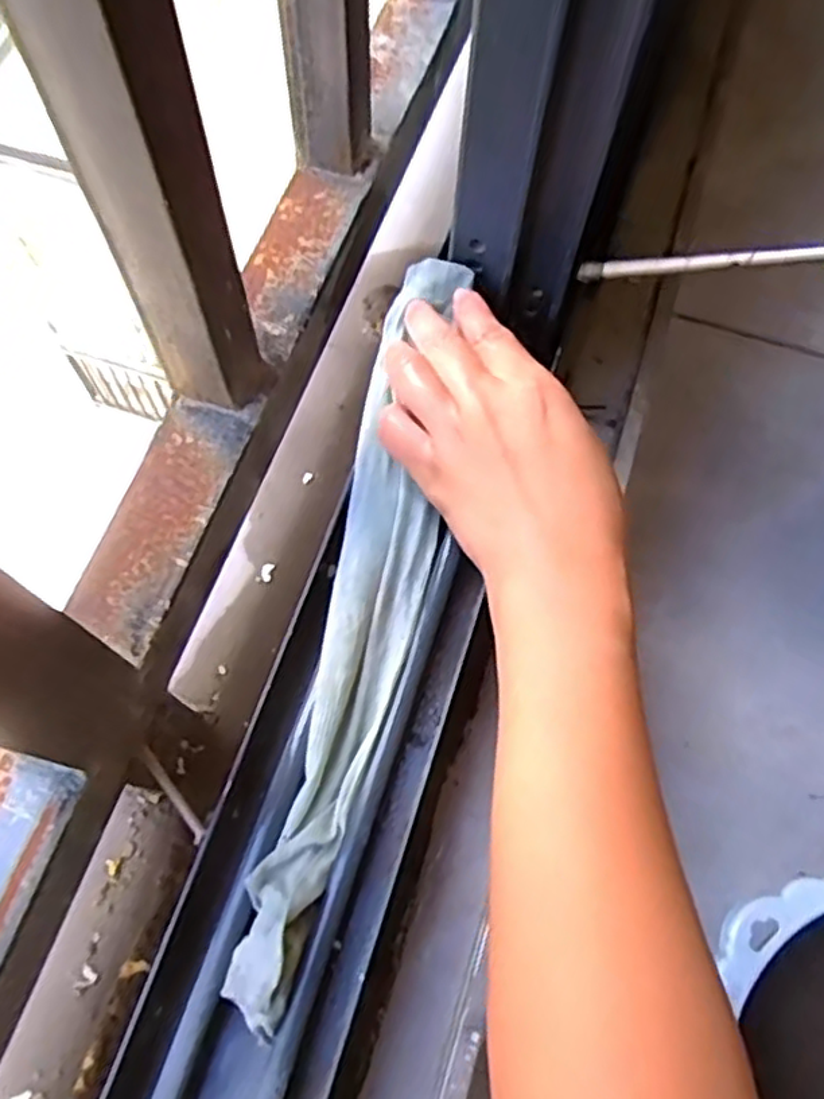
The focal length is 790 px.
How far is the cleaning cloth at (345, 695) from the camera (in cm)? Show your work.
Opposite edges: (453, 262), (261, 1040)
Real size ≈ 33.9 cm
Apparent size = √((453 - 261)² + (1040 - 262)²) = 801 px
Depth = focal length × real size / apparent size = 790 × 33.9 / 801 = 33.4 cm
